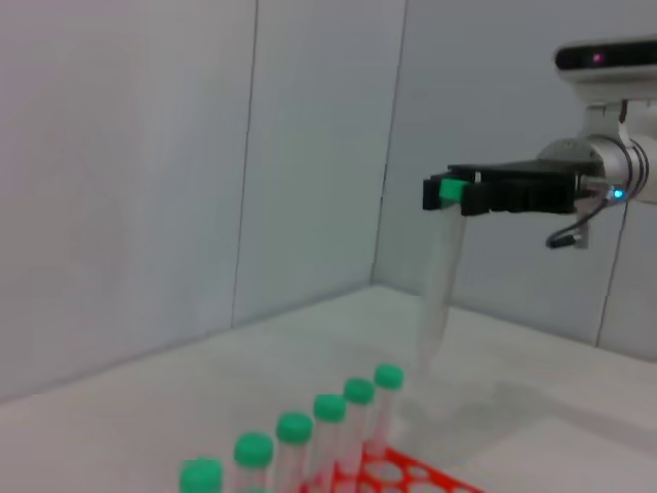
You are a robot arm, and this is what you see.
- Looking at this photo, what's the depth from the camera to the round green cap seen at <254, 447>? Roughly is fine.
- Roughly 34cm.
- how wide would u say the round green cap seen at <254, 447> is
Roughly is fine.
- Looks like 2cm.
